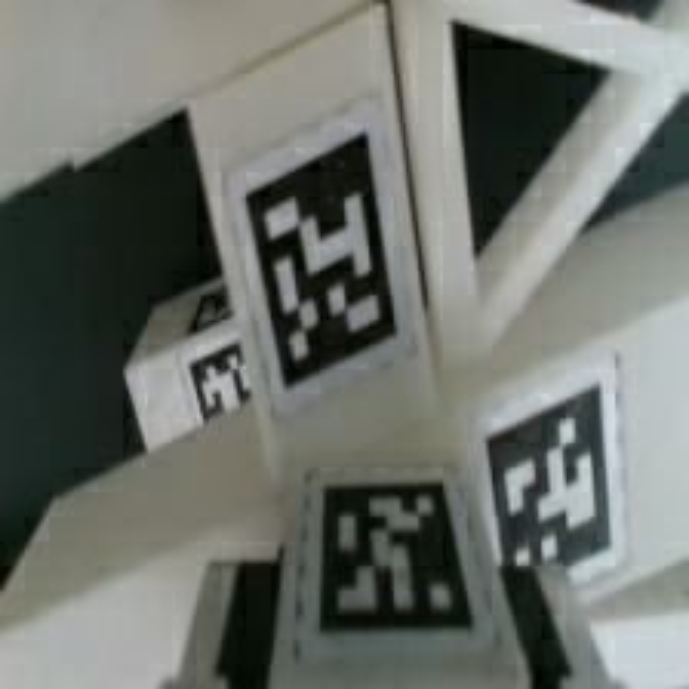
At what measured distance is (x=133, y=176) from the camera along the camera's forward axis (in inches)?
6.72

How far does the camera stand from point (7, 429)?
0.19 meters

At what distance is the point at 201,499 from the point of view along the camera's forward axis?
0.317ft

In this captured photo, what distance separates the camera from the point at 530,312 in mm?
96

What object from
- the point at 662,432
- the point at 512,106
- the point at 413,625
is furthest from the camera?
the point at 512,106

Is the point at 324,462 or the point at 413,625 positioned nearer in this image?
the point at 413,625

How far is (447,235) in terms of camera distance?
89 mm

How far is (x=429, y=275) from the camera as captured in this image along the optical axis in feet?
0.30

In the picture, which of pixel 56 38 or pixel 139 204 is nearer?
pixel 56 38

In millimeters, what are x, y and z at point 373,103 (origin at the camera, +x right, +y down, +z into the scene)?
(4, -21, 76)

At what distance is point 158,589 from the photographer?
0.301 ft

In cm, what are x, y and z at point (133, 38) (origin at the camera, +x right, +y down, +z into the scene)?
(-3.2, -2.5, 7.3)

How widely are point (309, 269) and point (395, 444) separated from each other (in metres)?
0.02

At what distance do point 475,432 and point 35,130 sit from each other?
78mm

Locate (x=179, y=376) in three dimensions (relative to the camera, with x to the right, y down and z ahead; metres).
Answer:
(-0.054, 0.007, 0.155)

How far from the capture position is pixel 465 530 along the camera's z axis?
7.1 cm

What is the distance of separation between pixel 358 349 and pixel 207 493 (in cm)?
3.6

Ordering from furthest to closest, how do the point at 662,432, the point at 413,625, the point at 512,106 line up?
1. the point at 512,106
2. the point at 662,432
3. the point at 413,625

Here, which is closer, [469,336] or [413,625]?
[413,625]

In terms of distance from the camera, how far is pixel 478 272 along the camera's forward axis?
0.10 m

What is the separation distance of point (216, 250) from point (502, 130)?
104 millimetres

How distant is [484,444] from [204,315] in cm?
10.3

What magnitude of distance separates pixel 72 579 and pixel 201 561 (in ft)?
0.09
